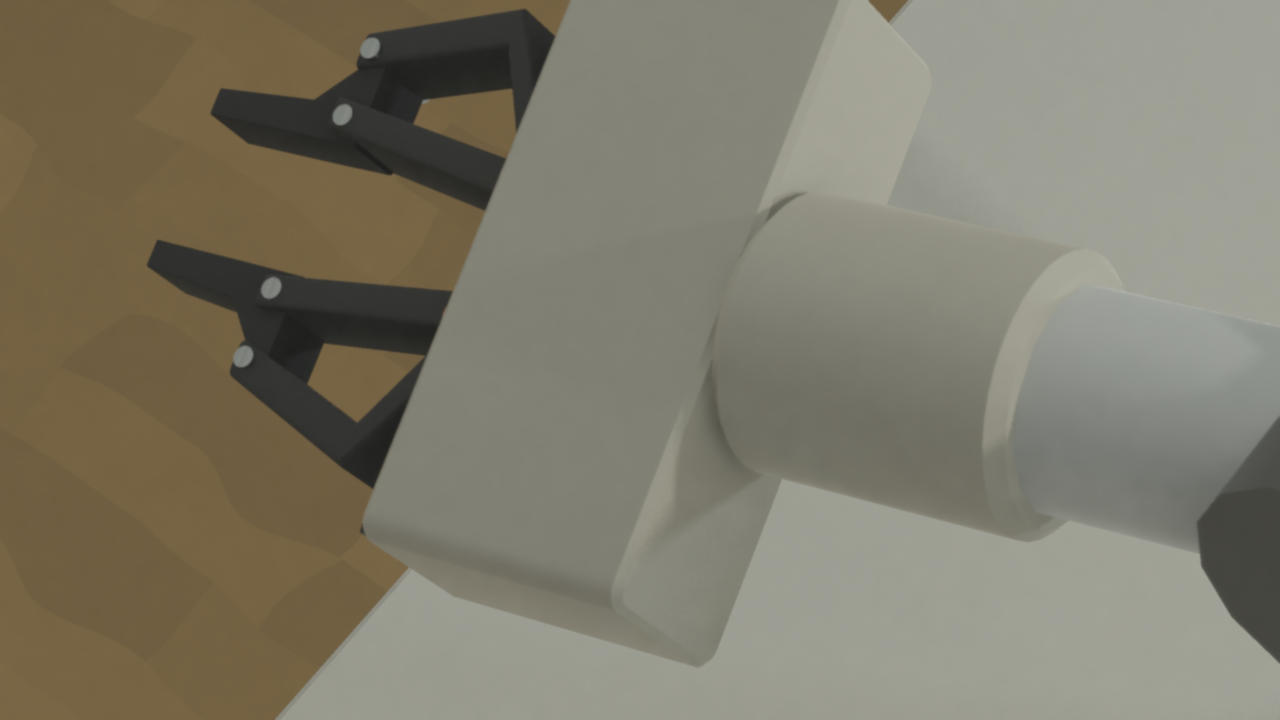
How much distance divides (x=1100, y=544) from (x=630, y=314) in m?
0.40

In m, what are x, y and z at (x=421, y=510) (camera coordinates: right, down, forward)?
(-0.041, 0.028, 0.819)

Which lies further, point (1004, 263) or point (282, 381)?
point (282, 381)

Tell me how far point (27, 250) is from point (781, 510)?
123.7 centimetres

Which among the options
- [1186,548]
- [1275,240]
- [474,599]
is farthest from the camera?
[1275,240]

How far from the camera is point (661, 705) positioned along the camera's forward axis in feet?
3.79

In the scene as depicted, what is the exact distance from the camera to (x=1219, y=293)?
48.44 inches

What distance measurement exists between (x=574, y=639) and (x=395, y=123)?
1.059 feet

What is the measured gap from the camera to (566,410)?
0.81 meters

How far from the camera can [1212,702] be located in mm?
1158

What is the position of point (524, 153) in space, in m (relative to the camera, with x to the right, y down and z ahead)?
(-0.022, -0.040, 0.838)

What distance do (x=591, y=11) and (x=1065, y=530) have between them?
38.3 centimetres

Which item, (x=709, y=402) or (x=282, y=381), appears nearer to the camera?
(x=709, y=402)

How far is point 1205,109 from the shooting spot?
4.154 feet

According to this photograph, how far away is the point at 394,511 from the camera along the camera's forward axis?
2.694 feet

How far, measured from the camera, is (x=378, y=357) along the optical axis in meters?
2.33

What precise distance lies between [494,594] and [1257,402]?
0.532 feet

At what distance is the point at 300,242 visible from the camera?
7.776 feet

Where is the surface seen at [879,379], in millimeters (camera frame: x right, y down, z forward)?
(43, 4, 781)

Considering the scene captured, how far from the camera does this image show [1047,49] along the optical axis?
4.190 feet

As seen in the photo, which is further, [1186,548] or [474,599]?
[474,599]

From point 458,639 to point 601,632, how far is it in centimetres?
34.0

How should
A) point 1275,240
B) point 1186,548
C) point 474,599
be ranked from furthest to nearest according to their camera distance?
point 1275,240 > point 474,599 > point 1186,548
